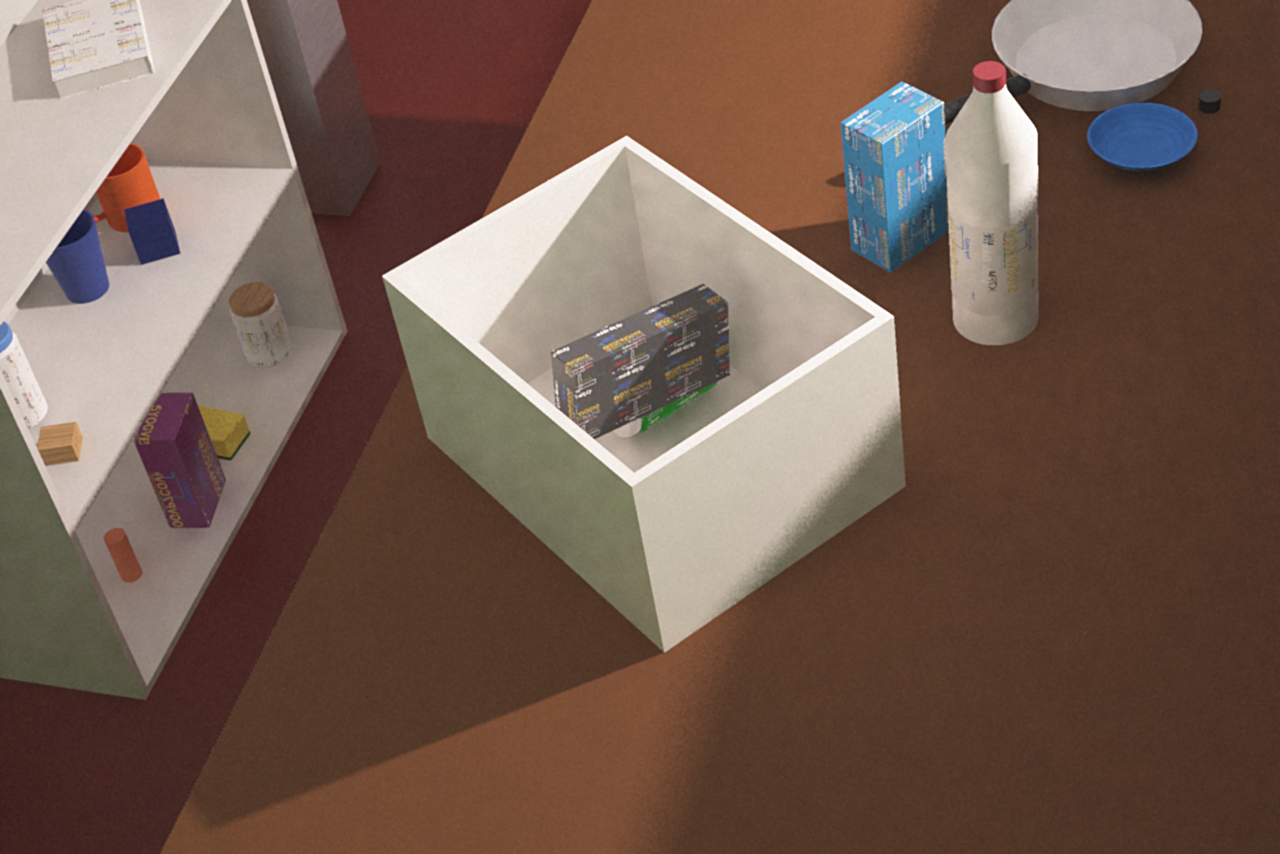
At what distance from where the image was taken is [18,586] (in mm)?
2773

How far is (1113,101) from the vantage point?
2451 mm

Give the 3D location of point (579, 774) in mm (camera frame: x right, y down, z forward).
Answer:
(-53, 306, 1892)

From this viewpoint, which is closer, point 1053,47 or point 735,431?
point 735,431

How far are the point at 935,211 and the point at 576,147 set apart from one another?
471 millimetres

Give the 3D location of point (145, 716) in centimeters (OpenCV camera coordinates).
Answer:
(-65.8, 38.5, 286.2)

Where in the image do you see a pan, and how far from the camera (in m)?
(1092, 50), 2.551 m

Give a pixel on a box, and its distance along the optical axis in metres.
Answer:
(643, 361), 2.056 metres

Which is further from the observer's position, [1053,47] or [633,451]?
[1053,47]

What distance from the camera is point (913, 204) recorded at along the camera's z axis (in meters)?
2.29

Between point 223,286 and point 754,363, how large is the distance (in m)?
1.05

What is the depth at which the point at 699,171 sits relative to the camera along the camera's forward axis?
249.2cm

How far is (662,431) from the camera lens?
86.02 inches

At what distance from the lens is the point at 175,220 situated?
309.0cm

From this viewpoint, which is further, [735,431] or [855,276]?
[855,276]

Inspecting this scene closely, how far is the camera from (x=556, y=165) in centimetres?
253.7

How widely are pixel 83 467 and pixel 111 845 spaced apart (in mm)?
479

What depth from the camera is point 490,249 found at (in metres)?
2.13

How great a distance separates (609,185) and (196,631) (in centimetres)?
109.7
